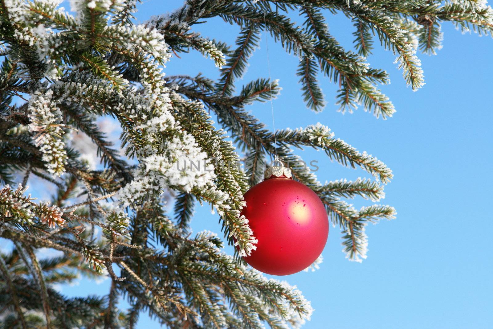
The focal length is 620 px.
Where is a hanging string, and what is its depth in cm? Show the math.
Location: (270, 83)
Endpoints: (264, 8), (276, 160)
Span in pixels = sqrt((276 - 264)^2 + (160 - 8)^2) = 152 px
Real span: about 11.4 cm
Distance = focal length * real span / span in pixels = 620 * 11.4 / 152 = 46.5 cm
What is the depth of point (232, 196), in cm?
38.5
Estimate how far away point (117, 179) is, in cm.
50.6
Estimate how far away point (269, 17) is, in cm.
45.8
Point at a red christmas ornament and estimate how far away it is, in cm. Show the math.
Location: (284, 224)
Endpoints: (277, 166), (291, 273)
Span in pixels = sqrt((291 - 277)^2 + (273 - 166)^2) = 108 px
Real span: about 6.8 cm
Distance = focal length * real span / span in pixels = 620 * 6.8 / 108 = 39.0 cm
